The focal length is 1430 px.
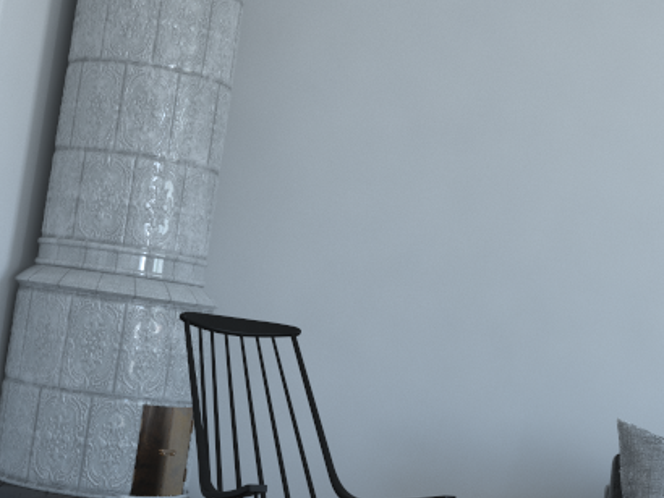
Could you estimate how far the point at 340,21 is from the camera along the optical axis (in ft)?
17.8

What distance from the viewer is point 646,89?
17.1 ft

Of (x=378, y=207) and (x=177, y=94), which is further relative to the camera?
(x=378, y=207)

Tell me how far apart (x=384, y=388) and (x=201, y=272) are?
2.67 ft

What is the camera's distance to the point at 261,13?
18.0 ft

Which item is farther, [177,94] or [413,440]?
[413,440]

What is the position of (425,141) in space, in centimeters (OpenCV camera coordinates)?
(35, -41, 535)

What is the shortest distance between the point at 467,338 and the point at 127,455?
1.32 meters

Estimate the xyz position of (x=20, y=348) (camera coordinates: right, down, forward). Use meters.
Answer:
(-1.08, 0.34, 4.93)

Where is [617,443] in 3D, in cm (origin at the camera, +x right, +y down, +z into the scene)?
(103, 70, 514)

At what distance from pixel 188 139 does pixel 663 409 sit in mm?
1946

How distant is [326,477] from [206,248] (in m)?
0.97

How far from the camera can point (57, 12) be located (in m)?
5.17

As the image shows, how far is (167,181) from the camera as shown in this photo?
4935mm

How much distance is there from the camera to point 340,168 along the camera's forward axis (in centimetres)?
540

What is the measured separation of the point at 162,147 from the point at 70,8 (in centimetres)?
76

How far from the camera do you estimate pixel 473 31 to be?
210 inches

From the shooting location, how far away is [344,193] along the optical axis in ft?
17.7

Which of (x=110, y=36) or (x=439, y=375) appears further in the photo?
(x=439, y=375)

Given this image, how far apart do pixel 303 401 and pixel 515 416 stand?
790 millimetres

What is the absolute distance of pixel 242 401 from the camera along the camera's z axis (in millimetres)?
5397
